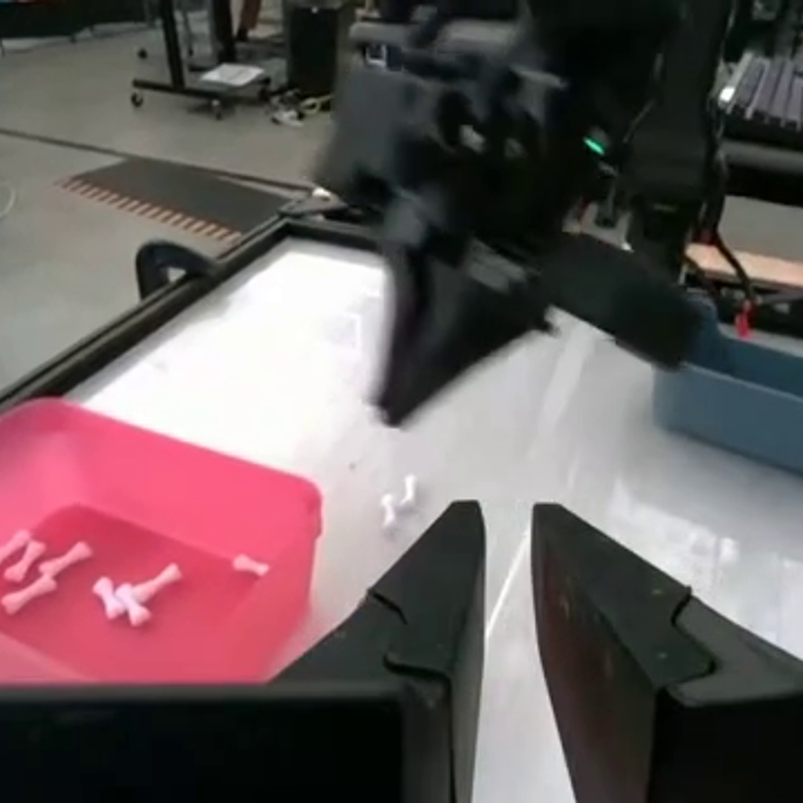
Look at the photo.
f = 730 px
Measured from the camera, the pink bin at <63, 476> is 40.2 cm away.
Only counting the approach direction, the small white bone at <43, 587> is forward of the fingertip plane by 20.8 cm.
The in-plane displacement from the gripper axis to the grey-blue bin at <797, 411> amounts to 20.4 cm to the right and 9.6 cm down.
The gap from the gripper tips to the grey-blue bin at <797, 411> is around 38.7 cm.
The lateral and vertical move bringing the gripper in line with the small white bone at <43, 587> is 21.0 cm to the left and 15.1 cm down.
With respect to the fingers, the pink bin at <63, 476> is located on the left.
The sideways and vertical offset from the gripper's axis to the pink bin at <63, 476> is 22.4 cm to the left and 11.8 cm down.
